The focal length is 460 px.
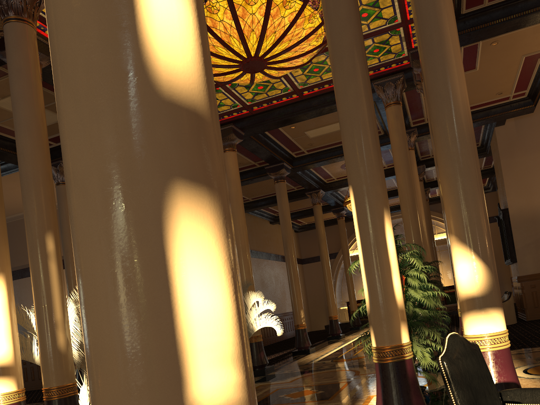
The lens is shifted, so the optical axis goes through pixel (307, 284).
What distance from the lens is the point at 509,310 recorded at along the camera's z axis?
13.0m

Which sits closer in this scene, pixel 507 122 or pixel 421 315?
pixel 421 315

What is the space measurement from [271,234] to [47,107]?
47.5 ft

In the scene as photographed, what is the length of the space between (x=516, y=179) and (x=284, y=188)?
694 cm

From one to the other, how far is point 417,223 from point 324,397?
176 inches

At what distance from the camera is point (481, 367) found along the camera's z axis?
2.72 m

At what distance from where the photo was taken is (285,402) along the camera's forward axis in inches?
274

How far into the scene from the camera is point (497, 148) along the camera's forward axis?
1400 centimetres

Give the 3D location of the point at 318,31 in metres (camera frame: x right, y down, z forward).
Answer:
(0.15, -4.21, 7.64)

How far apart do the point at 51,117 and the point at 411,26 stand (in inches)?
295

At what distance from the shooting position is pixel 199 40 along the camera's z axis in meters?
1.01

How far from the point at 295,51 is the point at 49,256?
516cm

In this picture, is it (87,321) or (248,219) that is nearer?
(87,321)

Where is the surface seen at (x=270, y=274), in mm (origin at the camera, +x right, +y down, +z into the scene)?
(-1750, -472, 22301)

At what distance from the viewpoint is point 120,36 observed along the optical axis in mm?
900

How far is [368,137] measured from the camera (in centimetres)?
421

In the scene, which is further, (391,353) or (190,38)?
(391,353)

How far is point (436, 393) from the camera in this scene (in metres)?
6.03

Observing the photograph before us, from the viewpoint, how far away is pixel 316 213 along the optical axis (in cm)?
1802

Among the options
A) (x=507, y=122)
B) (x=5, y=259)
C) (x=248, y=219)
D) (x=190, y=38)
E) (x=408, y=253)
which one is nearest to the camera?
(x=190, y=38)

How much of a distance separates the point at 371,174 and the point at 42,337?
163 inches

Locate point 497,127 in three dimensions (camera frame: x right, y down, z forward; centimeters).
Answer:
(570, -473, 1384)

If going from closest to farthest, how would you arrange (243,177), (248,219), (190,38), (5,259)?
(190,38) → (5,259) → (243,177) → (248,219)
